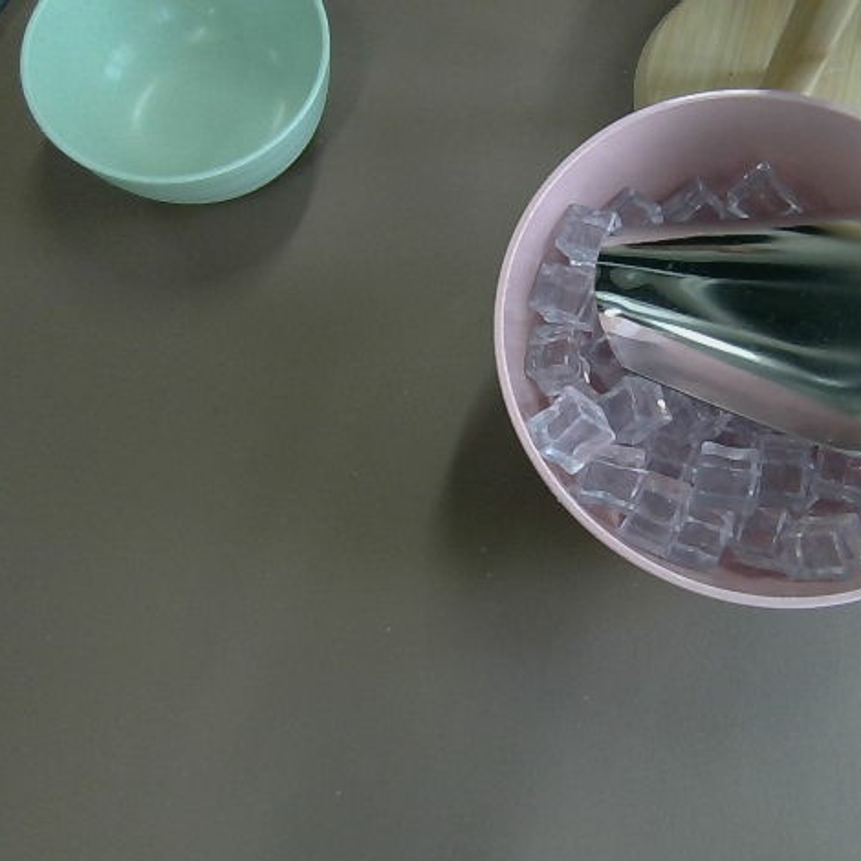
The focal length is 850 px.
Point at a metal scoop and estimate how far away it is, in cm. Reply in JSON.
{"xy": [852, 334], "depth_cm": 29.2}
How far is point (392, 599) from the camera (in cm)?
37.1
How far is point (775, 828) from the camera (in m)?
0.353
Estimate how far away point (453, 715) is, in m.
0.360
